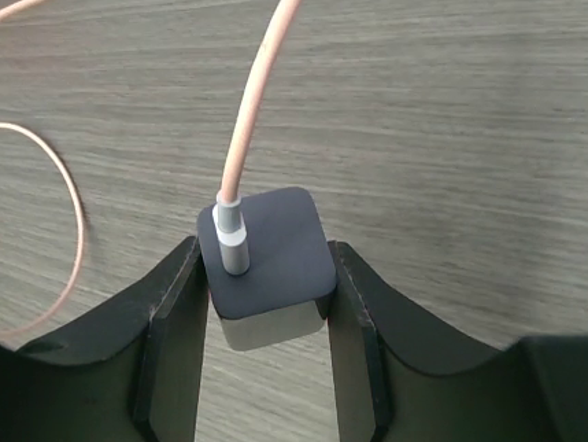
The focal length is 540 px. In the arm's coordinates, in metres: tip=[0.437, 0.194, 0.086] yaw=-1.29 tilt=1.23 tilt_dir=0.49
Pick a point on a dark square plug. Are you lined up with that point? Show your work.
Dark square plug: pixel (274, 251)
Where the gripper would land if it went straight down: (268, 253)
Gap right in the picture ≈ 0.012 m
Gap up in the picture ≈ -0.004 m
Picture right, in the arm's axes = (cos(yaw), sin(yaw)) = (cos(-1.29), sin(-1.29)) = (0.277, -0.961)
Picture up, in the arm's axes = (-sin(yaw), cos(yaw)) = (0.961, 0.277)
Move = gap right × picture right + gap up × picture up = 0.012 × (0.277, -0.961) + (-0.004) × (0.961, 0.277) = (-0.001, -0.013) m
New position = tip + move = (0.437, 0.194) + (-0.001, -0.013) = (0.436, 0.181) m
Length of the move = √((-0.001)² + (-0.013)²) = 0.013 m
Lined up (within 0.02 m)? 0.013 < 0.02, so yes
